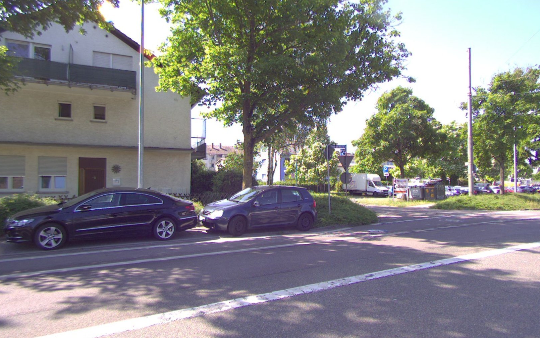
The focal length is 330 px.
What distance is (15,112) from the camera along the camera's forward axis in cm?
1561

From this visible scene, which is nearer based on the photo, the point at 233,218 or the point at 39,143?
the point at 233,218

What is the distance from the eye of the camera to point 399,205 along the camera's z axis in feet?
77.3

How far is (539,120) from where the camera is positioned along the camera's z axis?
3096 centimetres

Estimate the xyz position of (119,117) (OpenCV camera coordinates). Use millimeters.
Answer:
(-8149, -2683, 17564)

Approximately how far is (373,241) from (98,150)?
14.8 m

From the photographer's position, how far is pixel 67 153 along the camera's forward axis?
16.5 m

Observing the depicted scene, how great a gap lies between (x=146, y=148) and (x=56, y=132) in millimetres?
4367

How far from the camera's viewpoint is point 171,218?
925 cm

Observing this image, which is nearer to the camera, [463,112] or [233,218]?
[233,218]

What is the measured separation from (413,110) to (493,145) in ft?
19.6

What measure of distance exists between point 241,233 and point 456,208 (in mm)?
15417

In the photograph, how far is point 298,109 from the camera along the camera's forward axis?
530 inches

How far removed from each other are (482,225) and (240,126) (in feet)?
31.2

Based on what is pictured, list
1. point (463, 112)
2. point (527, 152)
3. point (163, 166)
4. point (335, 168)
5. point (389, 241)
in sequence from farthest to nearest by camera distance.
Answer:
point (335, 168)
point (527, 152)
point (463, 112)
point (163, 166)
point (389, 241)

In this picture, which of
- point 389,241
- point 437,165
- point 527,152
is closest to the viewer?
point 389,241

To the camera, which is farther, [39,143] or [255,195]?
[39,143]

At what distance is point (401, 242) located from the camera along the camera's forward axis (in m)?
8.09

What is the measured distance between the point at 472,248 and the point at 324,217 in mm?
5844

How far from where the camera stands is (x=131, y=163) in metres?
17.8

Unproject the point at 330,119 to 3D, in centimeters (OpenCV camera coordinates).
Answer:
(428, -335, 2366)

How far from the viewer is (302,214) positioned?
11.4 metres

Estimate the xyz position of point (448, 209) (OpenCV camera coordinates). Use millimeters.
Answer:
(9831, 2172, 18630)
